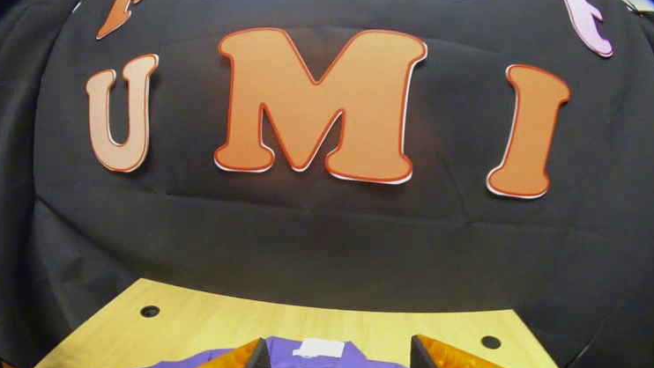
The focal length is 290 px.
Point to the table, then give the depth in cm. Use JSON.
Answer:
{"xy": [221, 320], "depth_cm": 56.5}

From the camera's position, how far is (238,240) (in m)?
0.58

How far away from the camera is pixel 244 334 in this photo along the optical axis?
0.52 metres

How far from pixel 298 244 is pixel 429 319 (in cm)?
40.0

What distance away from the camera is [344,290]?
608 millimetres

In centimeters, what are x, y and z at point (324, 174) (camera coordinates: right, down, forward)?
(-0.4, -1.9, 50.4)

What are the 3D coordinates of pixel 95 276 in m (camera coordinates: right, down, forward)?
(-0.779, 0.310, 0.665)

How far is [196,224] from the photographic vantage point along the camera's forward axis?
22.55 inches

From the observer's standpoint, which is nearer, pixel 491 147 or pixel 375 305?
pixel 491 147

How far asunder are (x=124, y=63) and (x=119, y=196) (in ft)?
1.19

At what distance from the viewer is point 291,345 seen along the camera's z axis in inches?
19.35

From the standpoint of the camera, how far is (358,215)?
0.53m

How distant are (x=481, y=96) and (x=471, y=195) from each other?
211mm

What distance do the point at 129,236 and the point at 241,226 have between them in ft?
1.13

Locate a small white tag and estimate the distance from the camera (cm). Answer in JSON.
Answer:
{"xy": [319, 347], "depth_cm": 49.0}

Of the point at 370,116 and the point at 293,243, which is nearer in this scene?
the point at 370,116

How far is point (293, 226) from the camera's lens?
21.70 inches

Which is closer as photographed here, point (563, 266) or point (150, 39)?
point (150, 39)

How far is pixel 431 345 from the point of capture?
0.375 ft
